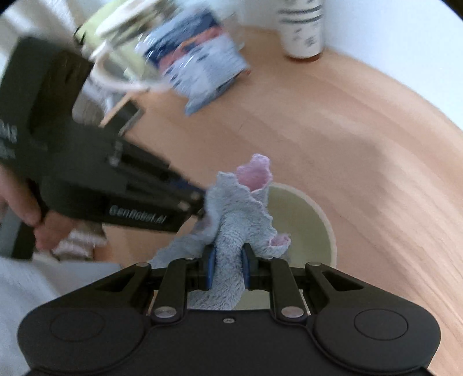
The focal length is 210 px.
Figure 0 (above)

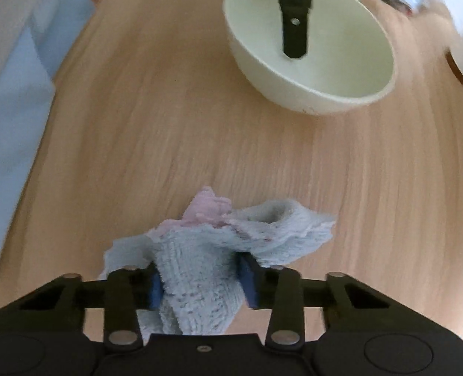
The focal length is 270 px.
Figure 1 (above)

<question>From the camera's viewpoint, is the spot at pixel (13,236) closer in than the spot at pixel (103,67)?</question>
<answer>Yes.</answer>
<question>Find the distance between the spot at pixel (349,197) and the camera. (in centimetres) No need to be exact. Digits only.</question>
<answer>20</answer>
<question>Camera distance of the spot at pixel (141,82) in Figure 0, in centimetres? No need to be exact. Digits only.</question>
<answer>37</answer>
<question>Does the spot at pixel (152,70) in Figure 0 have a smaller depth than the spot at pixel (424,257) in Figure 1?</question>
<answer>No.</answer>
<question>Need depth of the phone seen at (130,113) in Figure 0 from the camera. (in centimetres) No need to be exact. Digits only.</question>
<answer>38</answer>
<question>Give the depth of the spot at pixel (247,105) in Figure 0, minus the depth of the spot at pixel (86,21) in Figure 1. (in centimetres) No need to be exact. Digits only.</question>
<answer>9</answer>
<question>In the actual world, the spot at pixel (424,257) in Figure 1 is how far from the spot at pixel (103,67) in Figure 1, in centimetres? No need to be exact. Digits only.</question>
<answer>34</answer>
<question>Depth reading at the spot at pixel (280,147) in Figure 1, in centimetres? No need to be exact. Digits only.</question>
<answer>20</answer>
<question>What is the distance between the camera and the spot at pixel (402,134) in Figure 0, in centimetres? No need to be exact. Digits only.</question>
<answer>21</answer>
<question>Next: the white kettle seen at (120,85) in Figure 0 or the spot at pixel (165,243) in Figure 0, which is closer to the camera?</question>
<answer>spot at pixel (165,243) in Figure 0</answer>
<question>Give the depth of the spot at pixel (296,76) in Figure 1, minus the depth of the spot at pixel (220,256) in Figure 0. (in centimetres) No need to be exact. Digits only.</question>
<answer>7</answer>
